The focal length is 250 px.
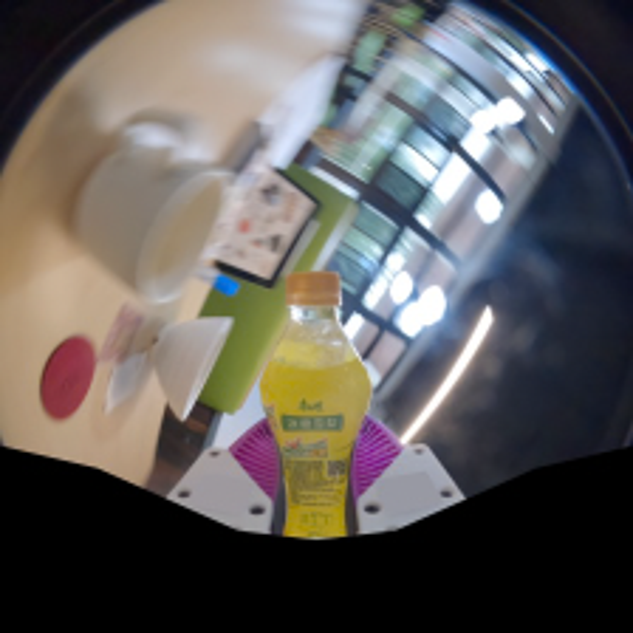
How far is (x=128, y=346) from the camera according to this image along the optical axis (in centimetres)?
25.1

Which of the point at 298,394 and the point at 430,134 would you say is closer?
the point at 298,394

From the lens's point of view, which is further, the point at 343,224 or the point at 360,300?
the point at 360,300

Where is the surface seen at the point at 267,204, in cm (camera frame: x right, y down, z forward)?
(-11.7, -25.3, 52.0)

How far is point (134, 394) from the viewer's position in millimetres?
332

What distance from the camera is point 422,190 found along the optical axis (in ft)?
8.871

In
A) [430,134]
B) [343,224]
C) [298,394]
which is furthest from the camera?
[430,134]

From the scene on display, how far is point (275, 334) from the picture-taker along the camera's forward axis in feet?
4.013

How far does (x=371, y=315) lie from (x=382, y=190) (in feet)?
5.320

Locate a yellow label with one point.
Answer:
[309,425]

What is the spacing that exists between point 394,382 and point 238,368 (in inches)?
102.41

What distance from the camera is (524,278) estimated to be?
71.99 inches

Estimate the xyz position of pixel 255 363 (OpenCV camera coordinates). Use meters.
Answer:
(-0.325, 0.250, 1.245)

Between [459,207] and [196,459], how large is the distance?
3.783 m

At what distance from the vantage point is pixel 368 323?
325.1cm

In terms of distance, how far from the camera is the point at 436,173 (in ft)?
8.573

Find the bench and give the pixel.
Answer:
(86, 128)

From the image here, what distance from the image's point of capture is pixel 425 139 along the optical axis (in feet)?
7.980

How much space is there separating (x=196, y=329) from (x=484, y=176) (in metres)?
3.751
